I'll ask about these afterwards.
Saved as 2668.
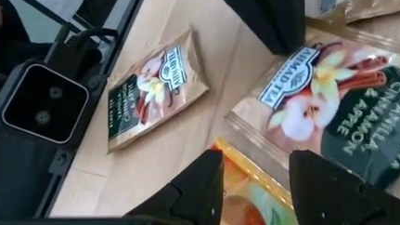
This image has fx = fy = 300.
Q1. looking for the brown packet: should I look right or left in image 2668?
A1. Right.

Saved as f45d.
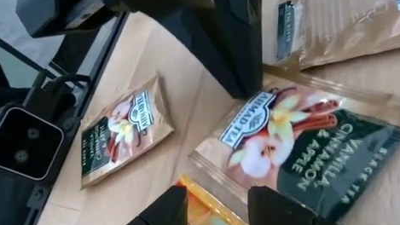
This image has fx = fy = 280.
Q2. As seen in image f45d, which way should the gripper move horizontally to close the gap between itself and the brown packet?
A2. Right.

